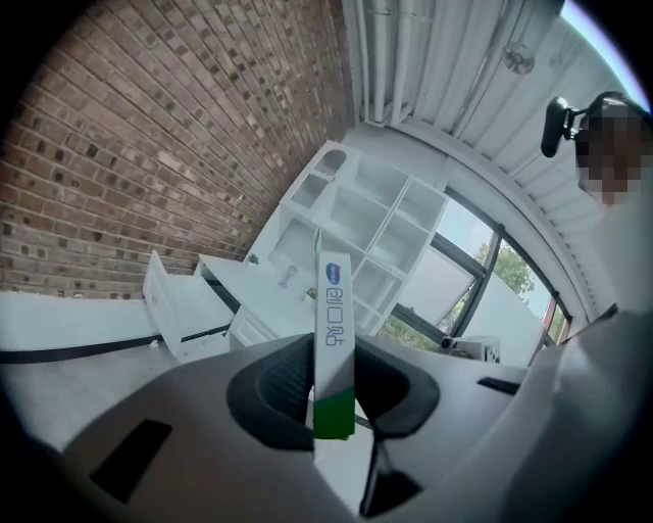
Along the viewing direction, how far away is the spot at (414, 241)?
101 centimeters.

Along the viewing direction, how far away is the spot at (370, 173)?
111 centimeters.

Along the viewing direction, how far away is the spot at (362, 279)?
115 centimeters.

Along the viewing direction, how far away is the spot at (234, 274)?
78 centimeters.

